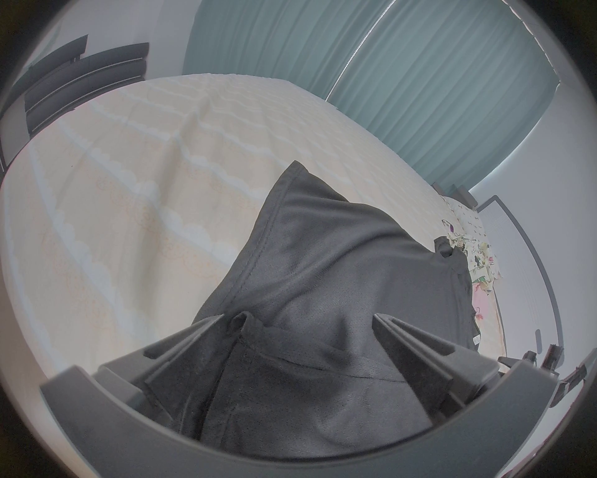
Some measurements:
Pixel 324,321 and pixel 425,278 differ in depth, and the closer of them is pixel 324,321.
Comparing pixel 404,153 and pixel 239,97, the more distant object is pixel 404,153.
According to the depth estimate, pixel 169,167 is 13.0 centimetres from the camera.
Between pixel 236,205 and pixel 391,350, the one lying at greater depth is pixel 236,205.
